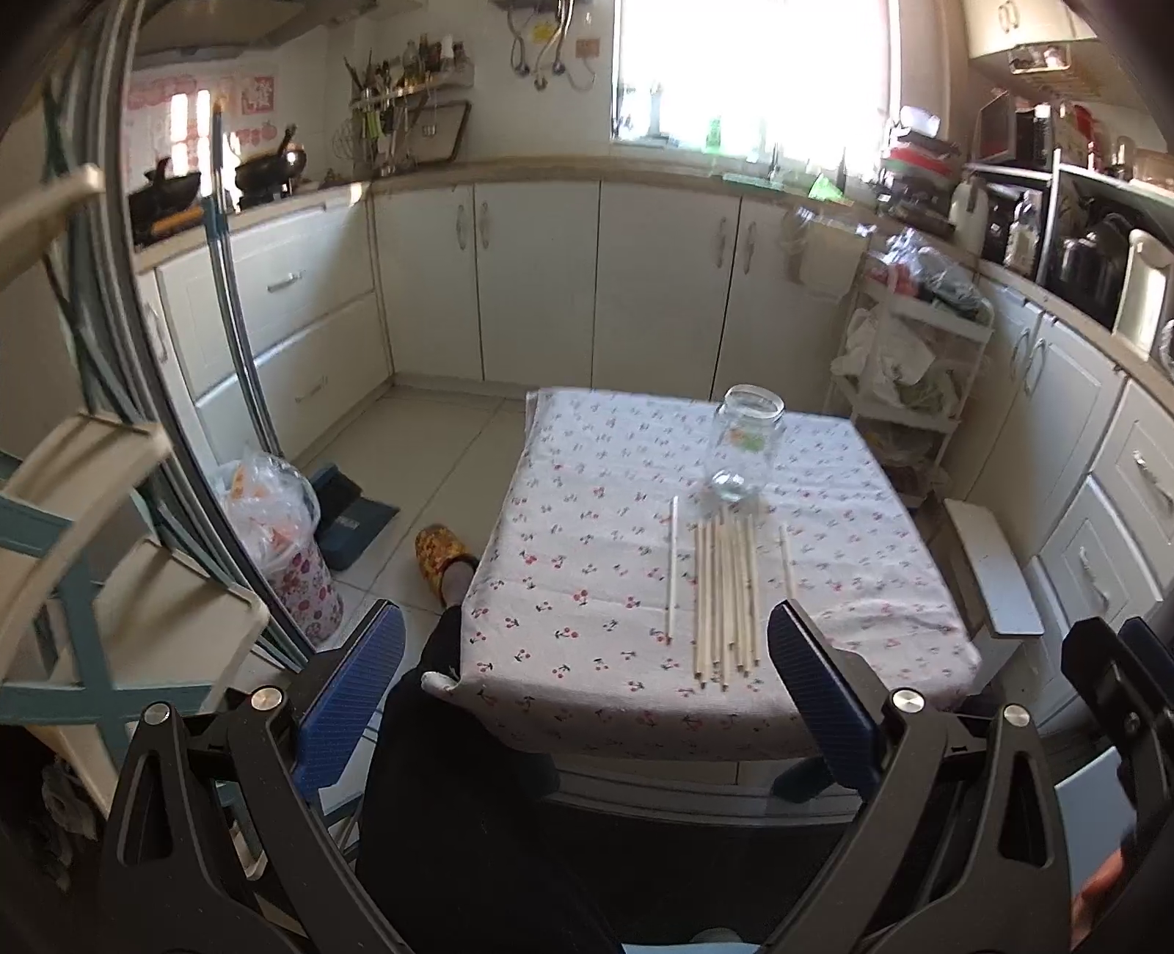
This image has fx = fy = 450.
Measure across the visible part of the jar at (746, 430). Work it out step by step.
Physical size ≈ 14.1 cm
Edges: (727, 502), (758, 387)
Size in the image = √((758 − 727)² + (502 − 387)²) = 119 px
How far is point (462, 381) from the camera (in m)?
1.513
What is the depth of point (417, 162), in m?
1.359
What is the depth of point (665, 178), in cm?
97.1
